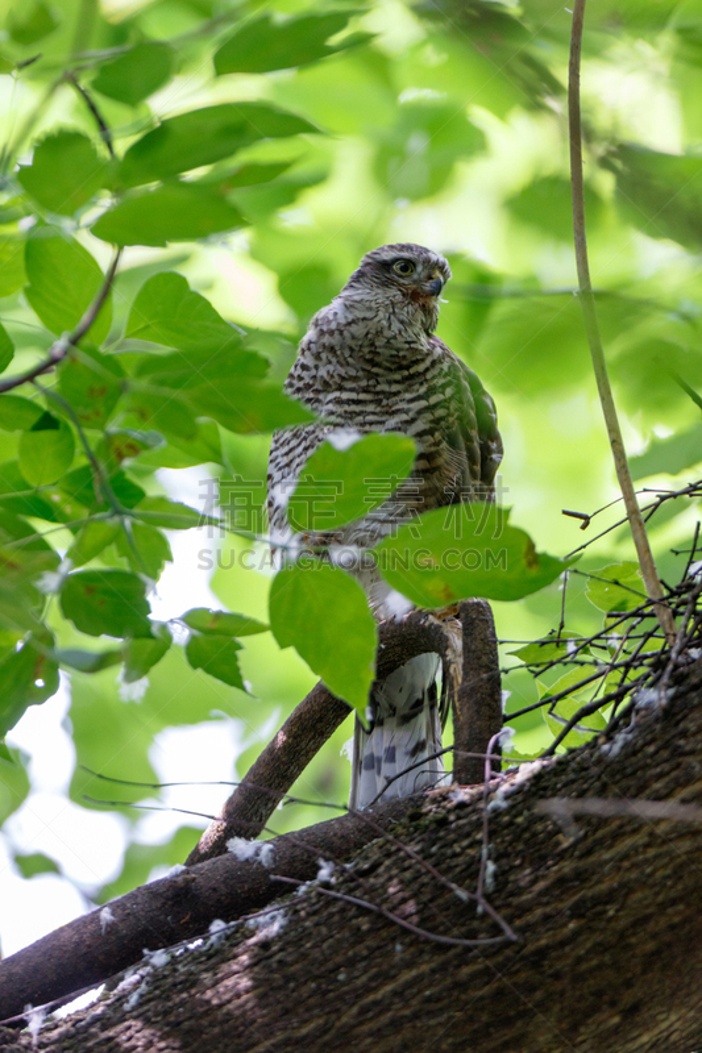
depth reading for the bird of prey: 782 millimetres.
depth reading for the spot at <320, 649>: 336 millimetres.
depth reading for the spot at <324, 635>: 337 millimetres.
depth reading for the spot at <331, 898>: 426 millimetres.
